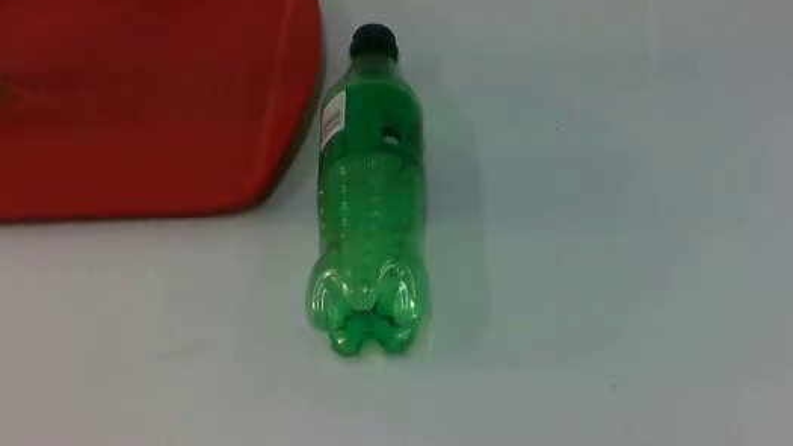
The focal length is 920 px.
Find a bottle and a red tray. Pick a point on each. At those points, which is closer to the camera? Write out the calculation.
Bottle: pixel (367, 295), depth ≈ 44.8 cm
Red tray: pixel (159, 83), depth ≈ 62.5 cm
Depths: 44.8 < 62.5
Answer: bottle
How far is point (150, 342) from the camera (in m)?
0.49
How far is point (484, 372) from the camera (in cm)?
47.1
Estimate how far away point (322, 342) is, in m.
0.49
